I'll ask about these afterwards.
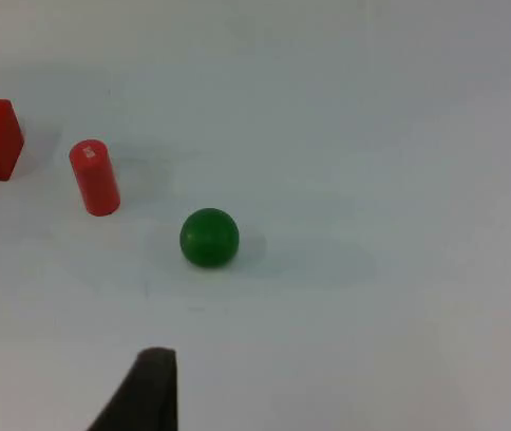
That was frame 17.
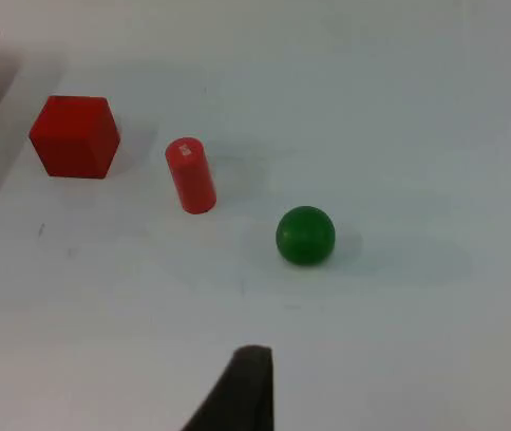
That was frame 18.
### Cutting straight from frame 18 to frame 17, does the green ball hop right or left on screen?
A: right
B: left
B

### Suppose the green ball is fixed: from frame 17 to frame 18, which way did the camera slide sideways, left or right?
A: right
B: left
B

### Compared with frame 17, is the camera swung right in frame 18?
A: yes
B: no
B

